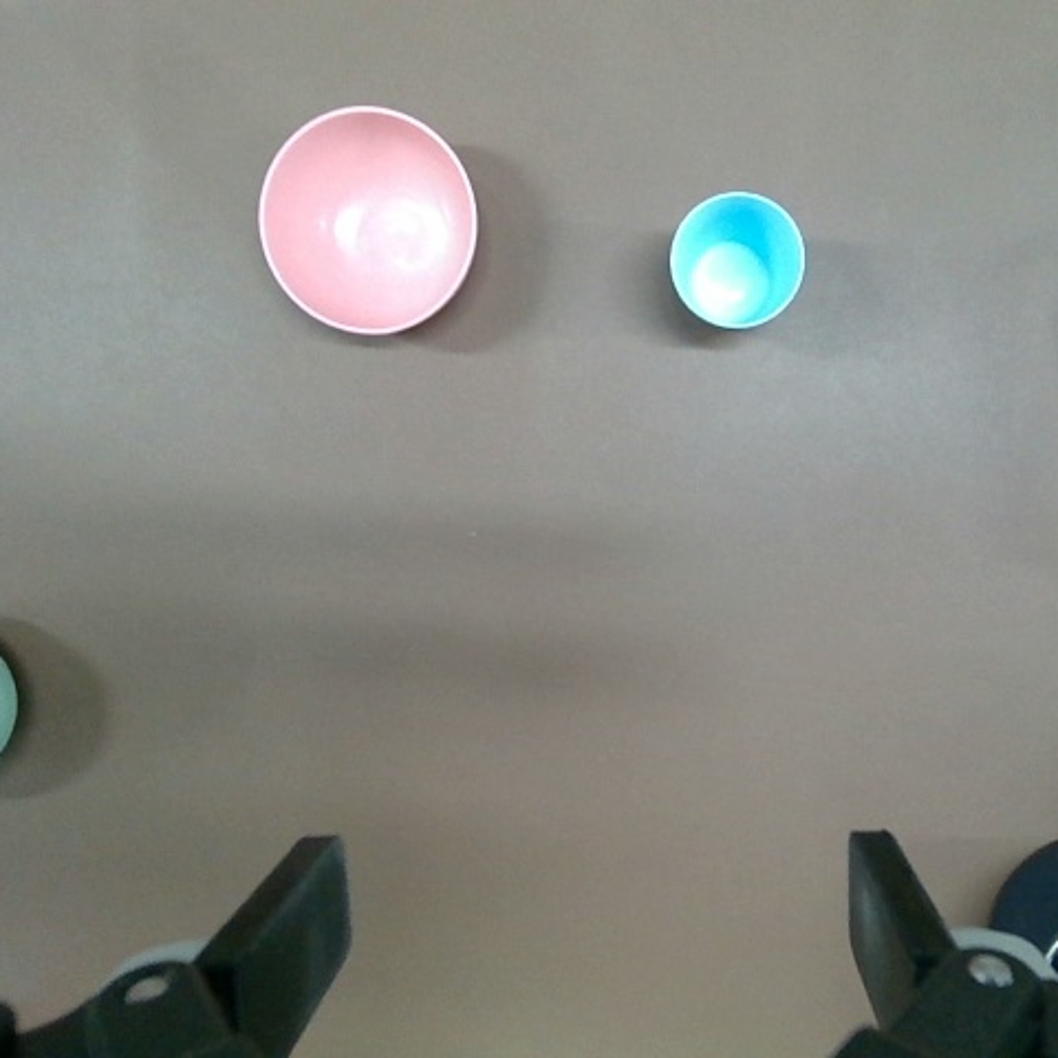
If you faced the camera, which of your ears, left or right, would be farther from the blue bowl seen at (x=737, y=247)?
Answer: Right.
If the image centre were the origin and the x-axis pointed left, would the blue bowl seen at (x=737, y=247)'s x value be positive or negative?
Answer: Negative.
